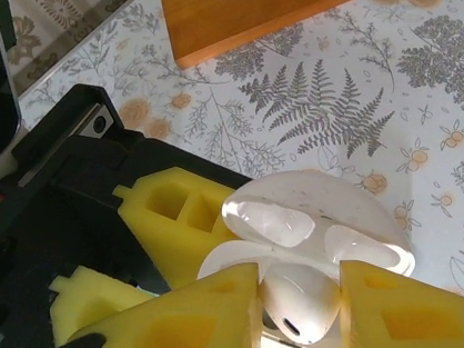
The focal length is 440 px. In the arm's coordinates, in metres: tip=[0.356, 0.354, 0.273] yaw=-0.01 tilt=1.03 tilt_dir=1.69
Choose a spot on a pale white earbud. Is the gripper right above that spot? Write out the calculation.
Pale white earbud: at (302, 301)
Spot straight below the gripper: (299, 284)
Offset right in the picture ≈ 0.002 m
Offset up in the picture ≈ -0.005 m
Picture right, in the arm's axes = (cos(yaw), sin(yaw)) = (cos(-0.01), sin(-0.01)) = (1.000, -0.010)
Picture up, in the arm's axes = (-sin(yaw), cos(yaw)) = (0.010, 1.000)
Move = offset right × picture right + offset up × picture up = 0.002 × (1.000, -0.010) + (-0.005) × (0.010, 1.000) = (0.002, -0.005) m
Goal = tip + move = (0.356, 0.354) + (0.002, -0.005) = (0.358, 0.349) m
Distance to move = √(0.002² + (-0.005)²) = 0.005 m
Lined up (within 0.02 m)? 0.005 < 0.02, so yes
